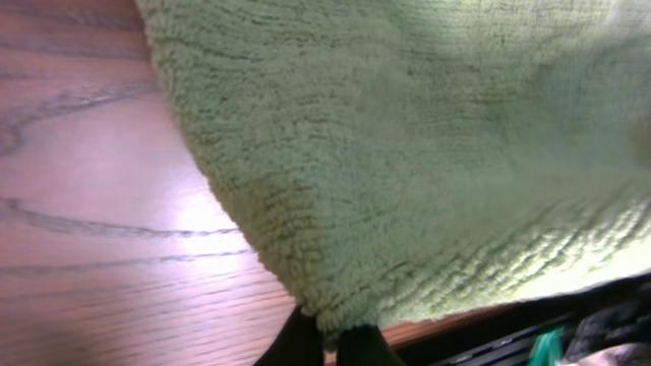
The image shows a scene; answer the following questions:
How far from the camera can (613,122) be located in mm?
193

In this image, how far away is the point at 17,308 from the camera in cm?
13.9

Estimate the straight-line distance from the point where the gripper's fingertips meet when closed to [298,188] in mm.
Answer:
39

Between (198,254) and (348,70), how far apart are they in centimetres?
11.0

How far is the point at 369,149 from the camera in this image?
0.14 m

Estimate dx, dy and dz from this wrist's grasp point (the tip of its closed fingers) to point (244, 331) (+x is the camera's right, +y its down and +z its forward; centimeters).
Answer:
(-4.7, 5.2, 9.4)

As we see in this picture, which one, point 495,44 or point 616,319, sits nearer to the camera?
point 495,44

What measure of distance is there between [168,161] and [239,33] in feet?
0.19

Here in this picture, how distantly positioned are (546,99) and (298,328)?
0.607 feet

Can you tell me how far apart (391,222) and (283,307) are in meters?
0.10

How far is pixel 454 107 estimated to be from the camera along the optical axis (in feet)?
0.53

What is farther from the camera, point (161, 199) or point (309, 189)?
point (161, 199)

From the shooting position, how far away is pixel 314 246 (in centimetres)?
10.0

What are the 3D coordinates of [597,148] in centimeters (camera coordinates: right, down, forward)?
(15.4, -2.0, 18.7)

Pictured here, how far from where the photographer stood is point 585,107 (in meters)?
0.19

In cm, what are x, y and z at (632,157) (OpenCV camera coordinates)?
(17.4, -1.5, 18.7)

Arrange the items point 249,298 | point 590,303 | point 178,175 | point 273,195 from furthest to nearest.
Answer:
point 590,303, point 249,298, point 178,175, point 273,195

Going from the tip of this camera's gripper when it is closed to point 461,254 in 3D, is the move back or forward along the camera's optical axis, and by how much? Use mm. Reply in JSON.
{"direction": "forward", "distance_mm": 26}

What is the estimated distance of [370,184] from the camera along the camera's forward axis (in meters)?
0.13

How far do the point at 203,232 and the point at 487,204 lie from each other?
129mm

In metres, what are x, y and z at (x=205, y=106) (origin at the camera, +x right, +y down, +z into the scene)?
(-0.046, -0.029, 0.123)

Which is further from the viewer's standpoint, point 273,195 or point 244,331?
point 244,331

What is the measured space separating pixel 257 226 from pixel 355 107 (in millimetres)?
67

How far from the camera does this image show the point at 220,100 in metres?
0.12

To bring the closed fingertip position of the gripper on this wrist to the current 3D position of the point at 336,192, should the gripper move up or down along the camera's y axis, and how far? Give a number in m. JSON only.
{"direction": "up", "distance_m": 0.031}

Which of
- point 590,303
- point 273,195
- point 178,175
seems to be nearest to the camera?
point 273,195

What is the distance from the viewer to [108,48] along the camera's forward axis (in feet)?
0.37
